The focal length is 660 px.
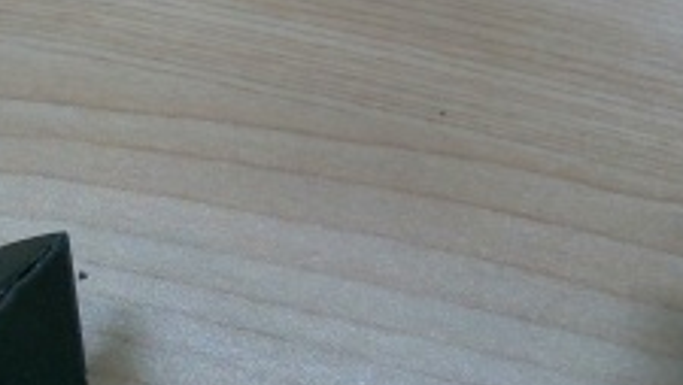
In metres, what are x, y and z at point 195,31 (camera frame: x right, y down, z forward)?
(-0.027, -0.030, 0.125)

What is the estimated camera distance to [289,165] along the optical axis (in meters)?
0.111

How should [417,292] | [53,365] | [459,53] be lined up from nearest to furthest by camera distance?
1. [53,365]
2. [417,292]
3. [459,53]

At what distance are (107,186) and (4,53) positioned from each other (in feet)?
0.122

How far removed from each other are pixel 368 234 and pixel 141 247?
0.036 m

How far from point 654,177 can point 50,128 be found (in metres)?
0.103

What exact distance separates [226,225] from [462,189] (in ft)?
0.128

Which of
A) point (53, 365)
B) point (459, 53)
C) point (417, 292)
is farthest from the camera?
point (459, 53)

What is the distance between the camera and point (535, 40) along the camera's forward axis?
0.407 ft

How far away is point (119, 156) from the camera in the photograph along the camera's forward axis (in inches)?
4.41

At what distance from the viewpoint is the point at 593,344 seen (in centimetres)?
9.6

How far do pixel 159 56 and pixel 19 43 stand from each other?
0.088 ft

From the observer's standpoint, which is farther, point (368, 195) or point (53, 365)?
point (368, 195)

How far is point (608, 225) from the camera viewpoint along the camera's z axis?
0.106m

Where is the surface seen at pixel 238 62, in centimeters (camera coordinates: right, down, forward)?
(-1.9, -2.4, 12.2)

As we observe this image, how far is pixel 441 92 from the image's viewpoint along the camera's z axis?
118 millimetres

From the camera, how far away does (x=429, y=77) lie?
0.393 ft

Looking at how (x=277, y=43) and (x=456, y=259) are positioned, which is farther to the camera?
(x=277, y=43)

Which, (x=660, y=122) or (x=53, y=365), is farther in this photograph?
(x=660, y=122)

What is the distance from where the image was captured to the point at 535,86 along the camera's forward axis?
0.119m

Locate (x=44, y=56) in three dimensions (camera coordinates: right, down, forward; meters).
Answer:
(-0.055, -0.025, 0.123)

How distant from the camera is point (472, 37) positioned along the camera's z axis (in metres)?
0.124

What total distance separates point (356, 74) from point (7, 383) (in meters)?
0.077
